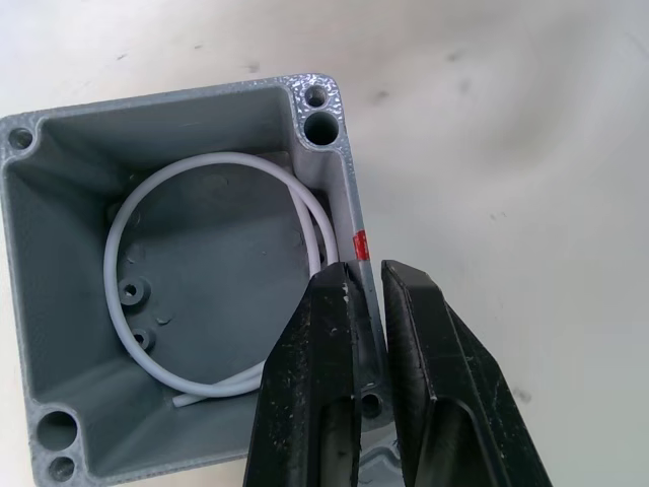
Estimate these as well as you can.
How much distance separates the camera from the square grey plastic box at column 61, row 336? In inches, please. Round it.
3 inches.
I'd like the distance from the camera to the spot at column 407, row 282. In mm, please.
81 millimeters.
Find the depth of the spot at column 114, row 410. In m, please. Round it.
0.09 meters.
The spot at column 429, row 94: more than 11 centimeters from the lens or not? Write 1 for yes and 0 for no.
1
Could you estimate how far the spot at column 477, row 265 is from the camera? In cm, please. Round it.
13 centimeters.
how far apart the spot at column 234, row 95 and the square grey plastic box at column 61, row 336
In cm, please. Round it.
6 centimeters.
